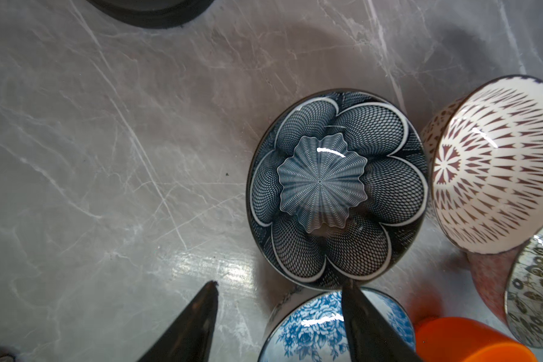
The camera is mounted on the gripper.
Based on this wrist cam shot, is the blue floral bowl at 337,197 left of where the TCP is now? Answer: no
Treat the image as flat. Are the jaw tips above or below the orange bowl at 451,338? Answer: above
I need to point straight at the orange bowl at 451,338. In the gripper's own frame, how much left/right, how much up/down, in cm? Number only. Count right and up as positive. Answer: 14.5, -10.4
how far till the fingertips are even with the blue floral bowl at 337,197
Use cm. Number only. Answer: 7.6
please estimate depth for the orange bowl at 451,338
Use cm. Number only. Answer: 17.2
